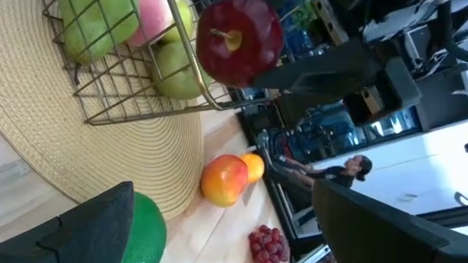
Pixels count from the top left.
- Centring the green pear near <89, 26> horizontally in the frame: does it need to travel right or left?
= right
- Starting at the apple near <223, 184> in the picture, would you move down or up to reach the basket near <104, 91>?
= up
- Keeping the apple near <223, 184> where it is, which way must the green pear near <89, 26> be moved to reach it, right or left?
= right
